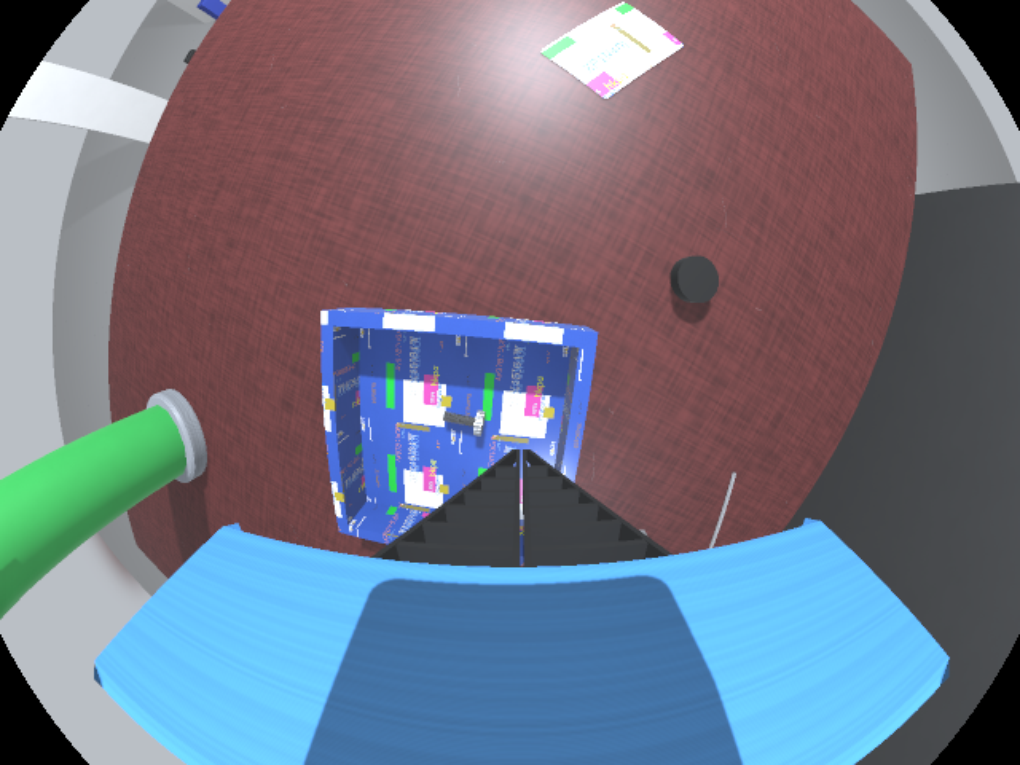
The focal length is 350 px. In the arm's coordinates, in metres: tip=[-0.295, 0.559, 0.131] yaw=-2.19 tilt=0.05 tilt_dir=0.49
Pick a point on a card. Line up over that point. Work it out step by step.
Card: pixel (612, 48)
Where the gripper would land: (525, 410)
Gap right in the image ≈ 0.060 m
Gap up in the image ≈ 0.232 m
Image right, in the arm's axes = (cos(yaw), sin(yaw)) = (cos(-2.19), sin(-2.19)) = (-0.580, -0.814)
Image up, in the arm's axes = (-sin(yaw), cos(yaw)) = (0.814, -0.580)
Move = gap right · image right + gap up · image up = 0.060 · (-0.580, -0.814) + 0.232 · (0.814, -0.580) = (0.154, -0.183) m
Goal = tip + move = (-0.295, 0.559) + (0.154, -0.183) = (-0.141, 0.376) m
Distance to move = √(0.154² + (-0.183)²) = 0.239 m
Lined up before moving (within 0.02 m)? 0.239 ≥ 0.02, so no
